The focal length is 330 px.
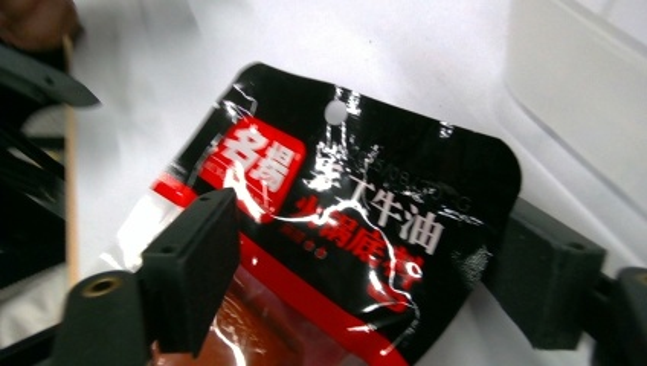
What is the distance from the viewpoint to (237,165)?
12.1 cm

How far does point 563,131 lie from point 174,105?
0.172 meters

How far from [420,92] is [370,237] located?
6.9 centimetres

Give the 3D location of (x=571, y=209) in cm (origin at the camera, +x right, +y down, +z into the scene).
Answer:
(7.5, 0.8, 9.9)

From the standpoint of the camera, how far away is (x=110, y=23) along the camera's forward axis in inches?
9.07

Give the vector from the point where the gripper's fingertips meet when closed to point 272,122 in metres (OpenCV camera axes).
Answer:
(-0.028, -0.029, 0.012)

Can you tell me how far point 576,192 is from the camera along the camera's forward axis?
10.1cm

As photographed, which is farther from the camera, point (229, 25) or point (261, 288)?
point (229, 25)

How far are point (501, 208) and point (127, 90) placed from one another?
0.204 metres

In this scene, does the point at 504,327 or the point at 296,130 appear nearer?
the point at 504,327

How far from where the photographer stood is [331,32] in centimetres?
16.2

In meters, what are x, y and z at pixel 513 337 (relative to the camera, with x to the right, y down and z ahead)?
(0.053, 0.043, 0.091)

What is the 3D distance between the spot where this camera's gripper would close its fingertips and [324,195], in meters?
0.012

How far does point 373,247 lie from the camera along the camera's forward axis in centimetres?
9.4

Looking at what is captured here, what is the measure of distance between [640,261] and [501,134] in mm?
52

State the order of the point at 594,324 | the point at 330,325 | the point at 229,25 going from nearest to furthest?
the point at 594,324 → the point at 330,325 → the point at 229,25

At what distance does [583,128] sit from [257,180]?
0.107m

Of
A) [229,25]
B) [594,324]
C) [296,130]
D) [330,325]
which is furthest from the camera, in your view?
[229,25]

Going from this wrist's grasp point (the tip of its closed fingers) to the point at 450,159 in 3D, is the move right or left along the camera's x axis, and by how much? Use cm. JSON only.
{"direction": "right", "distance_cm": 2.2}

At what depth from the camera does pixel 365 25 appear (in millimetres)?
157

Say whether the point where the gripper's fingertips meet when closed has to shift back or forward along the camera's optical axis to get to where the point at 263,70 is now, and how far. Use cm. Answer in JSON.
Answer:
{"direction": "forward", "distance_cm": 2.2}

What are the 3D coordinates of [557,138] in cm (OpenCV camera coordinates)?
(7.8, -1.5, 10.9)

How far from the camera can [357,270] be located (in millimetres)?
94

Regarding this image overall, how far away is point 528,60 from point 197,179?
0.431 feet

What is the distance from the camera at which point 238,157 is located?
12.2 cm

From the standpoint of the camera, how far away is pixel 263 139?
0.122 meters
